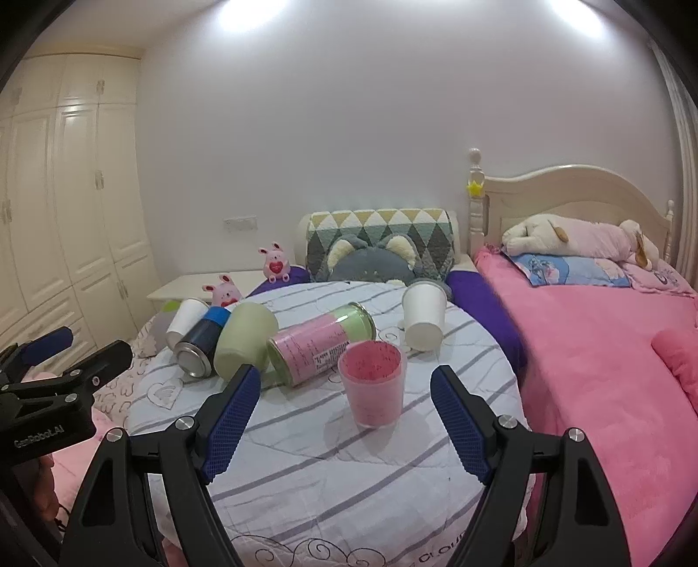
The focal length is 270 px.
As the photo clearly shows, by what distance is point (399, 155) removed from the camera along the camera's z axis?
3.672 ft

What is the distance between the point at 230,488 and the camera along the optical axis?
18.0 cm

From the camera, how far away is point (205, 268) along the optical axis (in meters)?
1.654

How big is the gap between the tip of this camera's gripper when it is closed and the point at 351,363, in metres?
0.140

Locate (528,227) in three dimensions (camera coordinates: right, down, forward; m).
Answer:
(0.828, -0.321, 0.973)

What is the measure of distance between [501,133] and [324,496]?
143.5 cm

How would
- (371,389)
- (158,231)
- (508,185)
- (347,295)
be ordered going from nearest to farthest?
(371,389) < (347,295) < (508,185) < (158,231)

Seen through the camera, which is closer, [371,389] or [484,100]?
[371,389]

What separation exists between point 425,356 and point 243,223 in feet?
4.615

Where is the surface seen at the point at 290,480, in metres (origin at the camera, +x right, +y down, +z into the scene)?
(-0.047, 0.159, 0.192)

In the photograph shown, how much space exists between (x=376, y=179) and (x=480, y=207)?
51.3cm

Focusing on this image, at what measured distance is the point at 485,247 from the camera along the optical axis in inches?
45.63

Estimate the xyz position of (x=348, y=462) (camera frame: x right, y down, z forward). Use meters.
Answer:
(0.004, 0.146, 0.207)

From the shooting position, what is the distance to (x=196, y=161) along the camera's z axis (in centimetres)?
131.7

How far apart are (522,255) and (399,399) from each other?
101.0cm

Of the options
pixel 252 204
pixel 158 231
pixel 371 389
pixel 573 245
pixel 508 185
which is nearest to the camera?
pixel 371 389

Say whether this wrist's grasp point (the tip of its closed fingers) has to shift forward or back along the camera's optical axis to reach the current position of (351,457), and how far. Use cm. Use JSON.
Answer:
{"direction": "forward", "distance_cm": 8.3}

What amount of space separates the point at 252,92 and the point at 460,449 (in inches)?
63.91

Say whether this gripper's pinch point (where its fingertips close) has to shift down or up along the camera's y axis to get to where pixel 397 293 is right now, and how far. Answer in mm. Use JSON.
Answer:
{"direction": "up", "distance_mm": 46}

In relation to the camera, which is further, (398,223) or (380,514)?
(398,223)

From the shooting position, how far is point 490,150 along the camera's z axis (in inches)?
39.16

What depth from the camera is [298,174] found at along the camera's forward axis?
1.260 metres

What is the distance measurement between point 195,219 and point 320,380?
64.22 inches

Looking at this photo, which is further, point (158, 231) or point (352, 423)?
point (158, 231)

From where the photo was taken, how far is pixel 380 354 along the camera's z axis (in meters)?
0.272

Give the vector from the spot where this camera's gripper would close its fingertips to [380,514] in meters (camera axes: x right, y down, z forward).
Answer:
(0.027, 0.130, 0.027)

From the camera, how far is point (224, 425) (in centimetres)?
7.6
